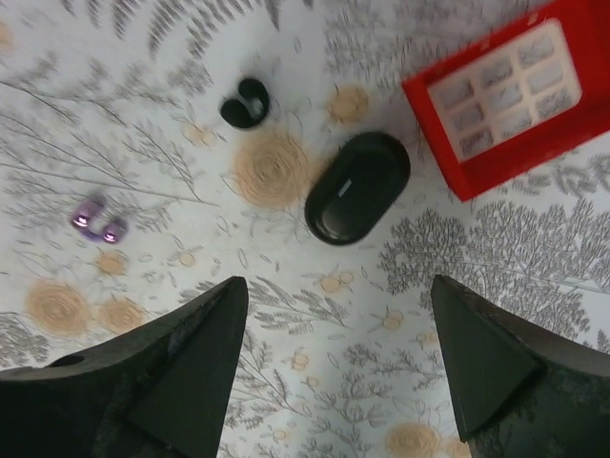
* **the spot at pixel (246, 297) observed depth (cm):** 15
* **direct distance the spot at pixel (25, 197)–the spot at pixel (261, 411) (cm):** 20
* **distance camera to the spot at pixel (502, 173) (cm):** 19
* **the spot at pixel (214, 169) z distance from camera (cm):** 24
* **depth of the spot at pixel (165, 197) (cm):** 25
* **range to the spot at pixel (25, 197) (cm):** 26
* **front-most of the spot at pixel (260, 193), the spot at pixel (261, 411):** spot at pixel (260, 193)
